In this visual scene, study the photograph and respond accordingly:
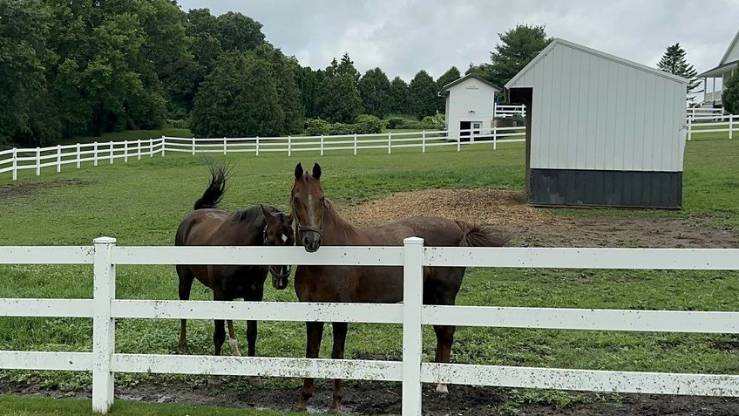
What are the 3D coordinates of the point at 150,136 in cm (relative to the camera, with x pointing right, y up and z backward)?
(-1702, 555, -5566)

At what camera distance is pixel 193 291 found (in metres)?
9.45

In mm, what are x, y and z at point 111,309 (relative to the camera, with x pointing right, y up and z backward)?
(-1784, -698, -4960)

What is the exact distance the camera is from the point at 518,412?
17.5 ft

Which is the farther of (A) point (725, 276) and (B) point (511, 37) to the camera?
(B) point (511, 37)

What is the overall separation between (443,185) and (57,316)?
15.2 m

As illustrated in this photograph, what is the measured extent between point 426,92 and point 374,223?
6531 centimetres

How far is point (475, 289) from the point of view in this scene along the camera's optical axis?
9388 mm

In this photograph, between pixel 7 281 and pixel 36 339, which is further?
pixel 7 281

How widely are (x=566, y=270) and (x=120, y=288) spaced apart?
6.26 m

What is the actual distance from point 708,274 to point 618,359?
4.42 m

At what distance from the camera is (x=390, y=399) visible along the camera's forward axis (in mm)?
5579

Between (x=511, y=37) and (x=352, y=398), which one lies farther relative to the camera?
(x=511, y=37)

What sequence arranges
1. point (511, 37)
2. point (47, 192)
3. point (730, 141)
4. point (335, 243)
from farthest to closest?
1. point (511, 37)
2. point (730, 141)
3. point (47, 192)
4. point (335, 243)

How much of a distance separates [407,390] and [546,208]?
12.2 meters

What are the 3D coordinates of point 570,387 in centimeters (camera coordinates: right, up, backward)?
(122, -109, -459)

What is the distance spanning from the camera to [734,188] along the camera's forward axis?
17538 millimetres

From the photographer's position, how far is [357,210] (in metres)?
15.9

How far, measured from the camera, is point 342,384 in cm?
583

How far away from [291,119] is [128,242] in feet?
168

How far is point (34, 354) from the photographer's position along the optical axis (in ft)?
16.5

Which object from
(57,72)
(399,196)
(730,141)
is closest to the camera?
(399,196)

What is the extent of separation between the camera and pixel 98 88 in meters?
50.3
